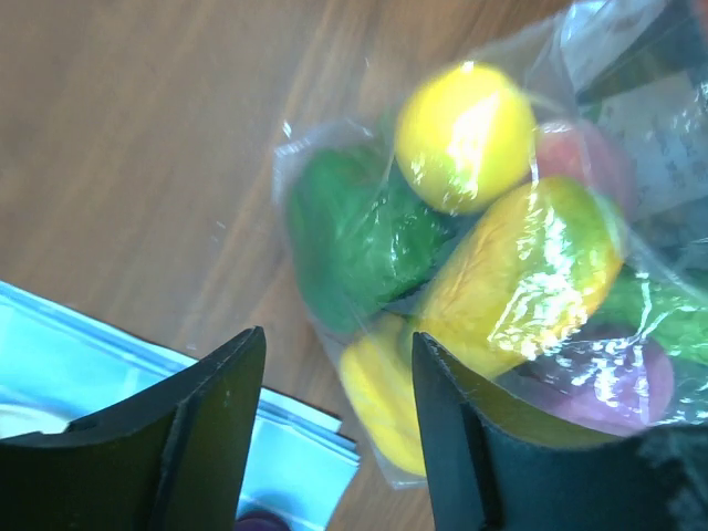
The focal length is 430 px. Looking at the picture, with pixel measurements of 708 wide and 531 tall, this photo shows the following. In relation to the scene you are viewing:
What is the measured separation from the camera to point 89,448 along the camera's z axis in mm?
49

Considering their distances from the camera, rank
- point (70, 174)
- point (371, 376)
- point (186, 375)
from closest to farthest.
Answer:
point (186, 375) → point (371, 376) → point (70, 174)

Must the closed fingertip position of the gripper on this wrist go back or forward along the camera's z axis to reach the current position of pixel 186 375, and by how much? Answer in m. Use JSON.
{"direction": "back", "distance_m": 0.049}

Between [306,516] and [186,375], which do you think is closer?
[186,375]

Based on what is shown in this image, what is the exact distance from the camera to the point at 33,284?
26.3 cm

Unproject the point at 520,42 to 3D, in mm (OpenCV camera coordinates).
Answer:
(106, -151, 284)

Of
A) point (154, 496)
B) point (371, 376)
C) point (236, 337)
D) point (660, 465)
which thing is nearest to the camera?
point (660, 465)

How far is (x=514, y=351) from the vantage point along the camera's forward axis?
6.94 inches

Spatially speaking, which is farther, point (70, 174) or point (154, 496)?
point (70, 174)

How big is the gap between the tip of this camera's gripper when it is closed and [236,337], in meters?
0.03

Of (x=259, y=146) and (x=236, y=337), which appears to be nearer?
(x=236, y=337)

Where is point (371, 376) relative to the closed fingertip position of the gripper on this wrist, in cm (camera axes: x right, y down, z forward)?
(1.3, 3.1, 7.2)

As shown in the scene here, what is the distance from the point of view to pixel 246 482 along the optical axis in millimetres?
276

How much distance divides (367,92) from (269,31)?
72mm

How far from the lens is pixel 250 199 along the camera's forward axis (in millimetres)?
273

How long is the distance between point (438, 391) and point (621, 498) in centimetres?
6.2

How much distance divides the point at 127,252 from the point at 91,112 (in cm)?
8.9

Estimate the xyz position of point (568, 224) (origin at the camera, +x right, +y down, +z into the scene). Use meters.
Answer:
(0.085, -0.018, 0.175)

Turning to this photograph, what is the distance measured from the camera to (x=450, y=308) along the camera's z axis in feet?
0.60

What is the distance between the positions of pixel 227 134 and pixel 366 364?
6.57 inches

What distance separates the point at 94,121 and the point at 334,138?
0.15 metres

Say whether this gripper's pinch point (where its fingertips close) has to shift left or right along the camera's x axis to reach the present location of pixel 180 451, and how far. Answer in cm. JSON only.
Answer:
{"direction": "left", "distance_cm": 2.3}

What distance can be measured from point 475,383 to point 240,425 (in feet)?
0.20

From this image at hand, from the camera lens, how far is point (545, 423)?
0.245 feet

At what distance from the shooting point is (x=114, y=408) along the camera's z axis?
8.1cm

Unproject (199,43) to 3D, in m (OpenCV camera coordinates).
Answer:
(-0.101, -0.141, 0.267)

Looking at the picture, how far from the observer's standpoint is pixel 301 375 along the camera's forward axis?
27.9 cm
